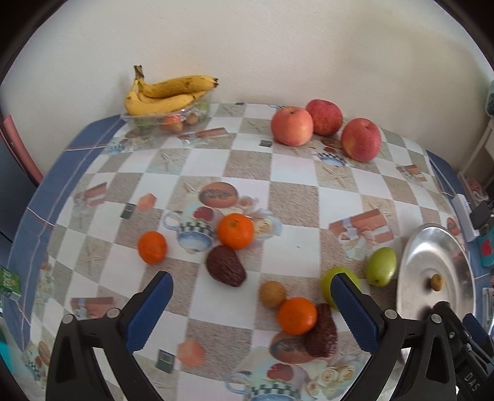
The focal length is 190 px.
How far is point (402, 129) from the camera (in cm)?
33.7
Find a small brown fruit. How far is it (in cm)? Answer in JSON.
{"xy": [271, 291], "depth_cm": 16.3}
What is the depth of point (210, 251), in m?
0.175
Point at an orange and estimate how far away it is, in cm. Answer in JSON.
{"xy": [297, 313], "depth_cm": 14.3}
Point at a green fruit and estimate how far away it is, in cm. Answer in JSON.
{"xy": [381, 265], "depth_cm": 16.1}
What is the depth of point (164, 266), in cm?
19.4
